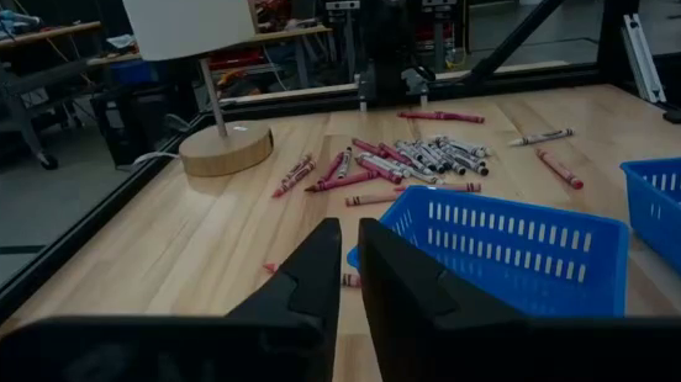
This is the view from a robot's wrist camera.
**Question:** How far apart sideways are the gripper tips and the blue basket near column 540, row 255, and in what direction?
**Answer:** Right: 6 inches.

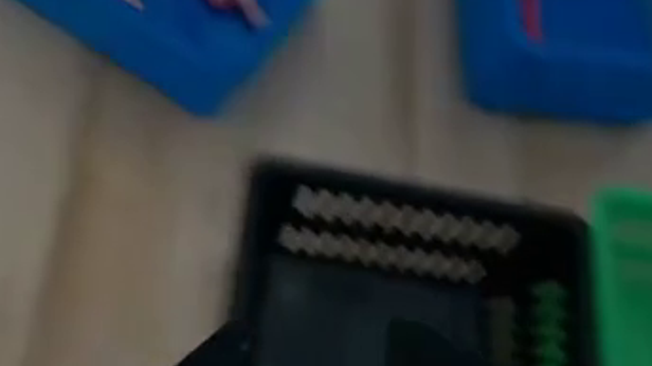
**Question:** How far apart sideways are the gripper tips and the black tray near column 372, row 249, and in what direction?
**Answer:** Right: 1 inch.

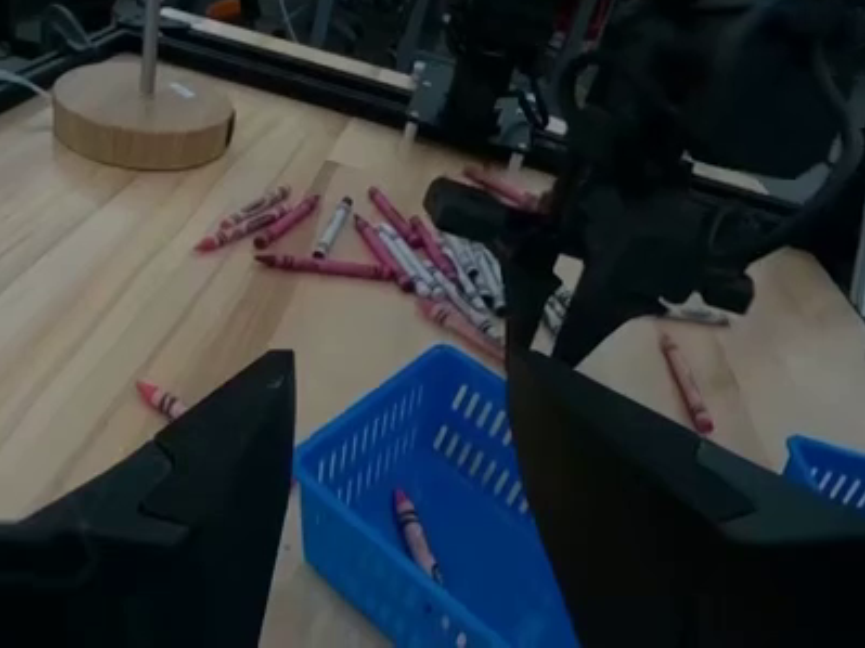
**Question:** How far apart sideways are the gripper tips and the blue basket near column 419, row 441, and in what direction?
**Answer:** Right: 1 inch.

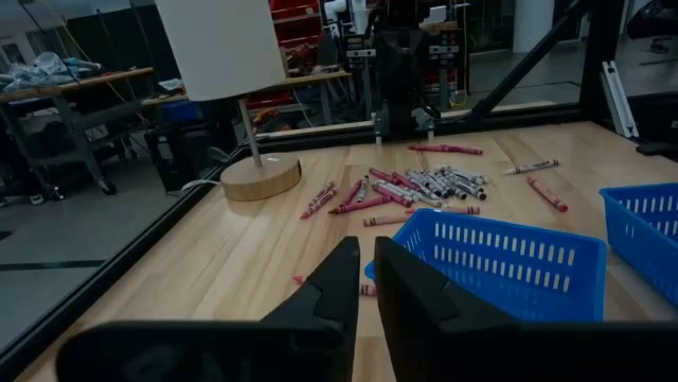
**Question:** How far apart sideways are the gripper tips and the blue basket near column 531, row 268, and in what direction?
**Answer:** Right: 6 inches.

